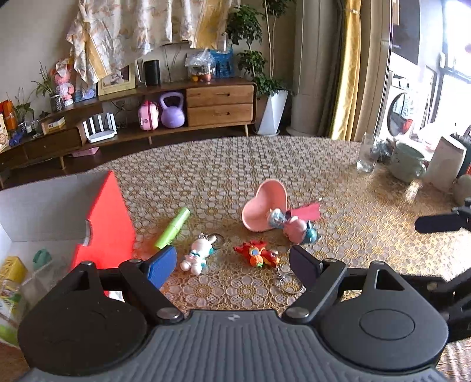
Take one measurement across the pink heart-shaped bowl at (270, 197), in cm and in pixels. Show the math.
Real size: about 7.8 cm
Opposite edges: (248, 229), (283, 185)
Size in pixels = sqrt((283 - 248)^2 + (229 - 185)^2) = 56 px
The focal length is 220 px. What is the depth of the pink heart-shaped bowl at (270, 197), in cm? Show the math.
Depth = focal length * real size / size in pixels = 220 * 7.8 / 56 = 30.6 cm
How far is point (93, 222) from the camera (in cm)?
16.6
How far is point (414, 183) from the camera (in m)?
0.414
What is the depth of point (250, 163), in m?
0.461
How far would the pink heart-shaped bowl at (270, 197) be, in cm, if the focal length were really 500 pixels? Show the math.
Depth = focal length * real size / size in pixels = 500 * 7.8 / 56 = 69.6 cm
